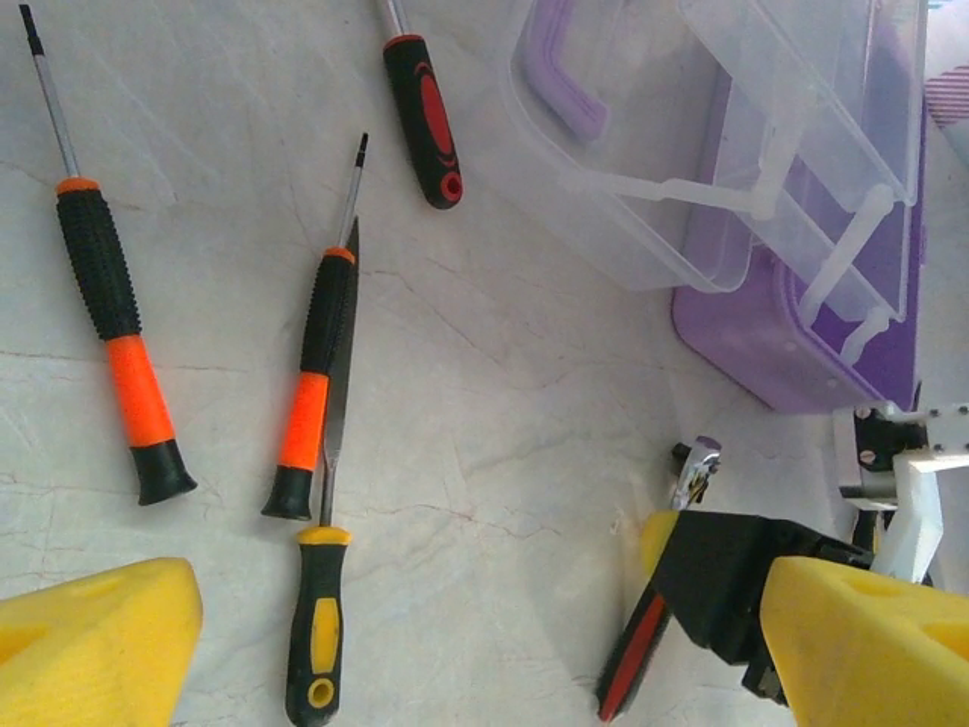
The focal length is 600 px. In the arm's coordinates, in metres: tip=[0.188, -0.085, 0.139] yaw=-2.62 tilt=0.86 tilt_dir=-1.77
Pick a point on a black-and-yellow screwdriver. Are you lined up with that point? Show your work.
Black-and-yellow screwdriver: pixel (321, 606)
Where the gripper would land if lowered vertically: (240, 523)
Error right in the picture ≈ 0.023 m
Error up in the picture ≈ -0.027 m
Picture right, in the arm's axes = (cos(yaw), sin(yaw)) = (cos(-2.62), sin(-2.62)) = (-0.867, -0.498)
Picture up, in the arm's axes = (-sin(yaw), cos(yaw)) = (0.498, -0.867)
Move = error right * picture right + error up * picture up = 0.023 * (-0.867, -0.498) + (-0.027) * (0.498, -0.867) = (-0.033, 0.012) m
Goal = tip + move = (0.188, -0.085) + (-0.033, 0.012) = (0.155, -0.073) m
Length of the move = sqrt((-0.033)^2 + 0.012^2) = 0.035 m
Lined up (within 0.02 m)? 0.035 >= 0.02, so no
